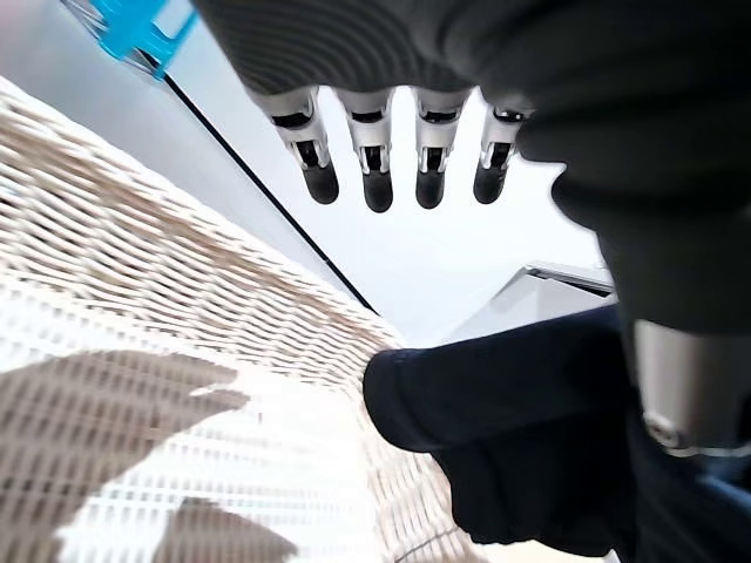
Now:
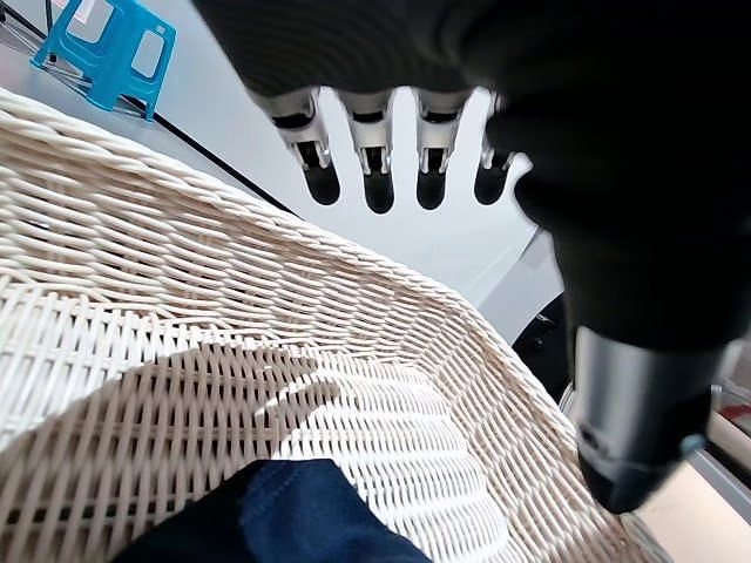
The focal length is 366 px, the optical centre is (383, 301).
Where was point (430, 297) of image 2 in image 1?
[363, 328]
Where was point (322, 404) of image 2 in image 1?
[222, 412]
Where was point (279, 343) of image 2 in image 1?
[197, 343]
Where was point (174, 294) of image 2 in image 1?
[96, 277]
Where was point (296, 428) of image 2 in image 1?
[184, 433]
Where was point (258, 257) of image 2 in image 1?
[191, 258]
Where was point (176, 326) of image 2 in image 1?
[90, 308]
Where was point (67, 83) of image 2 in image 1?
[83, 22]
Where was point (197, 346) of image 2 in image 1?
[105, 332]
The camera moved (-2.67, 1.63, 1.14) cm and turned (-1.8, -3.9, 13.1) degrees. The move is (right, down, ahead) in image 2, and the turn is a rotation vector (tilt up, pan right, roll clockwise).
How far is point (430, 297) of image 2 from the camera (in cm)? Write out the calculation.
Same point in image 1: (363, 328)
Lens distortion: small
Without the rotation = (363, 328) rotated by (1.8, 3.9, -13.1) degrees = (393, 318)
Shift in x = 393 - 430 = -37 px
Pixels from centre = 393 - 383 = 10 px
Depth = (focal length * move right - pixels from centre * move ahead) / shift = (366 * (-2.67) - 10 * 1.14) / (-37) = (-977.22 - 11.4) / (-37) = -988.62 / (-37) = 26.7 cm
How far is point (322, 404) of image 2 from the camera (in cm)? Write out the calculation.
Same point in image 1: (222, 412)
Lens distortion: small
Without the rotation = (222, 412) rotated by (1.8, 3.9, -13.1) degrees = (279, 427)
Shift in x = 279 - 322 = -43 px
Pixels from centre = 279 - 383 = -104 px
Depth = (focal length * move right - pixels from centre * move ahead) / shift = (366 * (-2.67) - (-104) * 1.14) / (-43) = (-977.22 - (-118.56)) / (-43) = -858.66 / (-43) = 20.0 cm
